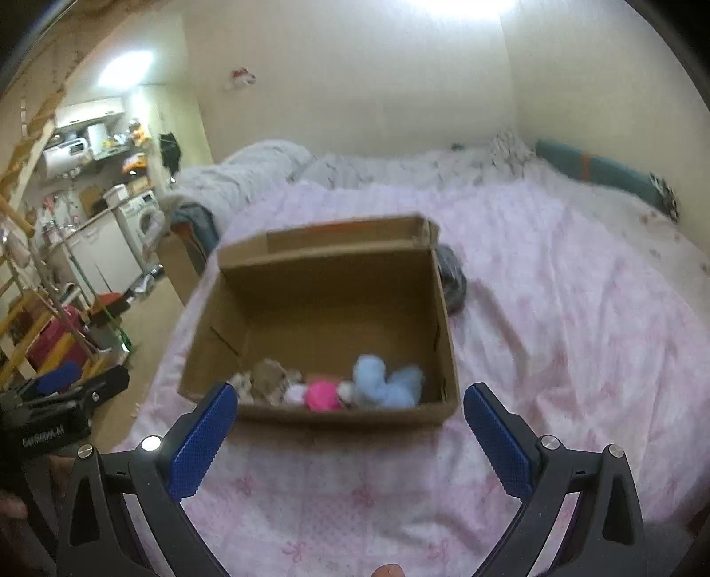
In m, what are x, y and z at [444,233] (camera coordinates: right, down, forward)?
(0.212, -0.172, 0.589)

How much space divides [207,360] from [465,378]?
316 mm

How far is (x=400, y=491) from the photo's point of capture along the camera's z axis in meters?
0.21

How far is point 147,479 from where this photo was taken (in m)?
0.05

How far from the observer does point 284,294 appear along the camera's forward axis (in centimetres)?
37.9

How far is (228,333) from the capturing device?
348mm

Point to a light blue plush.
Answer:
(384,383)

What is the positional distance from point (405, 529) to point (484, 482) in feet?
0.27

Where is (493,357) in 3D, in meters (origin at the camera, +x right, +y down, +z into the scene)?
(0.184, 0.065, 0.319)

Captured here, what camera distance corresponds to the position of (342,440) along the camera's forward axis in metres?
0.26

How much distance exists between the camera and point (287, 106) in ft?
4.35

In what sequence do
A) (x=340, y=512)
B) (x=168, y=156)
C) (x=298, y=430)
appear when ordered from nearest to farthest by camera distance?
(x=340, y=512) < (x=298, y=430) < (x=168, y=156)

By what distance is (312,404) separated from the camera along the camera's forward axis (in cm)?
27.4

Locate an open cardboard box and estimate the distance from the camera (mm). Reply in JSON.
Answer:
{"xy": [328, 283], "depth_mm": 358}

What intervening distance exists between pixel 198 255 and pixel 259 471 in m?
0.56

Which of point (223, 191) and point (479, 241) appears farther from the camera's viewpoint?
point (223, 191)

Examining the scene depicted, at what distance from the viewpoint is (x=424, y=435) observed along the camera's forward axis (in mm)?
255

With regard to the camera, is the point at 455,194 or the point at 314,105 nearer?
the point at 455,194

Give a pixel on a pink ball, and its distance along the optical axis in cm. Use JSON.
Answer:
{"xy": [322, 394], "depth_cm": 27.9}

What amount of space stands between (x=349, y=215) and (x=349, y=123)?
3.446ft
